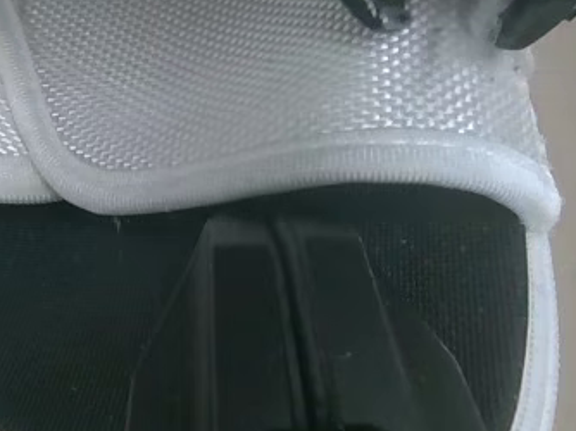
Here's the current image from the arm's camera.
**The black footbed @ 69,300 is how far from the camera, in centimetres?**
10 centimetres.

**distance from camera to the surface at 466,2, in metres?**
0.09 metres.

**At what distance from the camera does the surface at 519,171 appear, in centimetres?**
9 centimetres.

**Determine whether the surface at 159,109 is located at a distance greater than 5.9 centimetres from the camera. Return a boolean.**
True

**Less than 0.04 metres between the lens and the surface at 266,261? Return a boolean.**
False

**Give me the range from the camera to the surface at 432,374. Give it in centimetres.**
6 centimetres.

